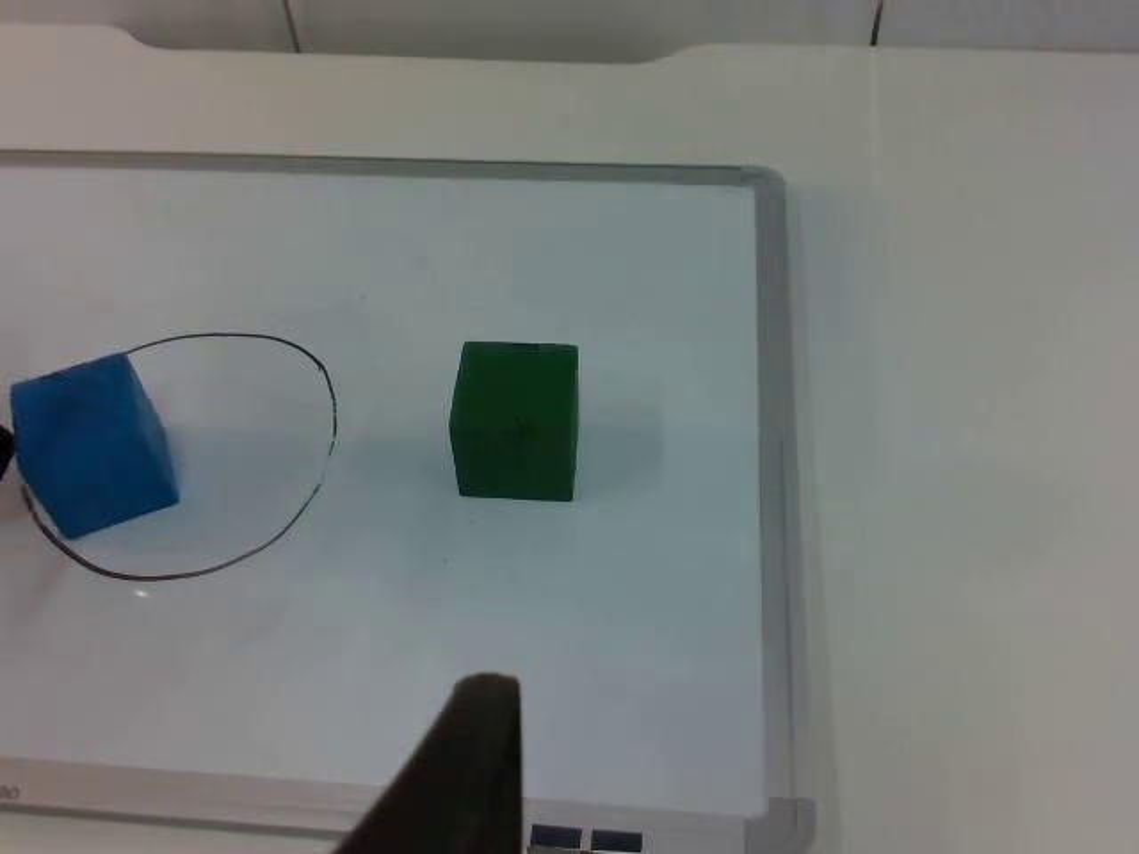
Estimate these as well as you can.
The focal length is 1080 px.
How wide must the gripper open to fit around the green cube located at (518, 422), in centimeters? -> Around 5.1 cm
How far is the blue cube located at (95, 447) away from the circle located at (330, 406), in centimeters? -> Around 10.9 cm
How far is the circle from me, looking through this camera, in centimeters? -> Around 50.5 cm
